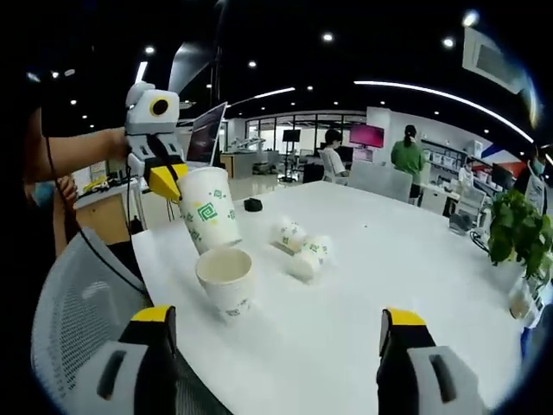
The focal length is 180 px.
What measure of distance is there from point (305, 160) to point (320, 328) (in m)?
5.112

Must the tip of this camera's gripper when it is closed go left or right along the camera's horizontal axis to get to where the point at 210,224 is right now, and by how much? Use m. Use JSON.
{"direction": "left", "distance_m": 0.077}

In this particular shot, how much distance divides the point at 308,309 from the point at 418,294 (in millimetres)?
238

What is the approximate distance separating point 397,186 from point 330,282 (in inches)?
37.14

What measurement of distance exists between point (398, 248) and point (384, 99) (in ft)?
16.369

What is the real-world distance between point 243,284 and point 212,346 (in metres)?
0.107

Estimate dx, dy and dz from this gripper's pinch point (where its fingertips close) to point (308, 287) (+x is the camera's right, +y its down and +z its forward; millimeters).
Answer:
(45, 61, 184)

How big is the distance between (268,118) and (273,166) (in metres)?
1.767

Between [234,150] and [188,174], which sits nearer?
[188,174]

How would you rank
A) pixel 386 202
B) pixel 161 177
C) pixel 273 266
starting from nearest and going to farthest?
pixel 161 177 < pixel 273 266 < pixel 386 202

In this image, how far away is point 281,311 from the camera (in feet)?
0.852

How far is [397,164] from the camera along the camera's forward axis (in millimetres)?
1862

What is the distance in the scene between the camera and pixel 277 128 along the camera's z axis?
546.6cm

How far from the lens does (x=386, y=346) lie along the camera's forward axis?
6.5 cm

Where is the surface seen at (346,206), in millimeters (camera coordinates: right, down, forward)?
(302, -73, 754)

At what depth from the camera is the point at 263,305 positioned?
270mm

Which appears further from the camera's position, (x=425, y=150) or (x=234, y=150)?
(x=234, y=150)

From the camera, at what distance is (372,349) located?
18.2cm

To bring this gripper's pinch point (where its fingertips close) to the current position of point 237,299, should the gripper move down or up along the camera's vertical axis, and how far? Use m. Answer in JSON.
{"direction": "down", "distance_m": 0.034}

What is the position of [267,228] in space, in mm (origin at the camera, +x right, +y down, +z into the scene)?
(-27, 16, 527)

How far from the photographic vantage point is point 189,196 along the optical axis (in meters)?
0.168

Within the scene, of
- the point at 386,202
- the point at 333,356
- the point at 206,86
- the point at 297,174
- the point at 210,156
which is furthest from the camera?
the point at 297,174

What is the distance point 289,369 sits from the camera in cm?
16.9

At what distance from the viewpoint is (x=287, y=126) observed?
5.358m

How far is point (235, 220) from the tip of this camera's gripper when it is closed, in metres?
0.103

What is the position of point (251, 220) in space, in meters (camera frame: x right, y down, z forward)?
(-0.082, -0.007, 0.575)

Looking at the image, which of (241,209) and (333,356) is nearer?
(333,356)
